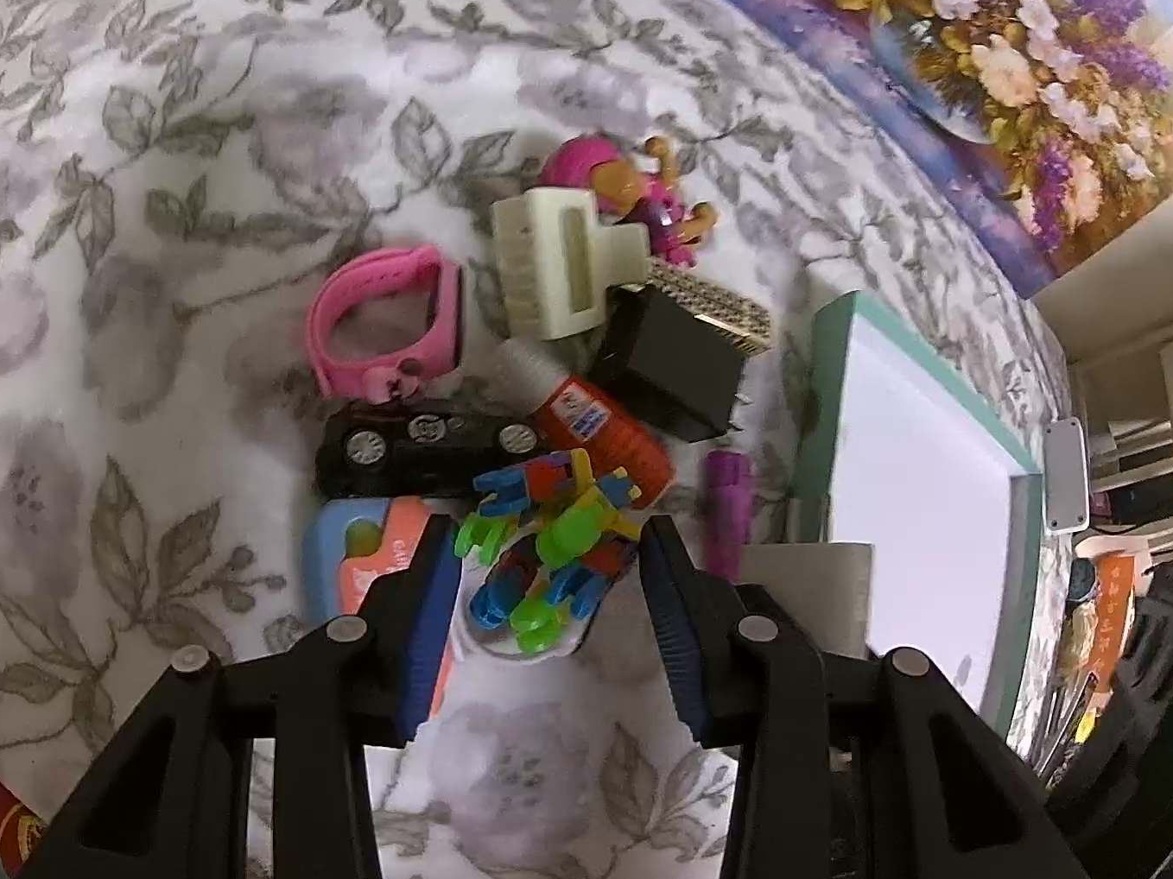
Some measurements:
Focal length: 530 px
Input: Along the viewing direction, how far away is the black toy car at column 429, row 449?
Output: Approximately 14.6 centimeters.
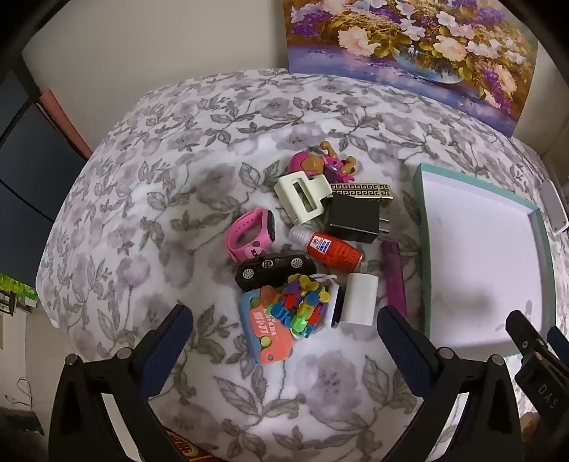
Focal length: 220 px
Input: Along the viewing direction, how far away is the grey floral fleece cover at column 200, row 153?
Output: Approximately 30.5 centimeters.
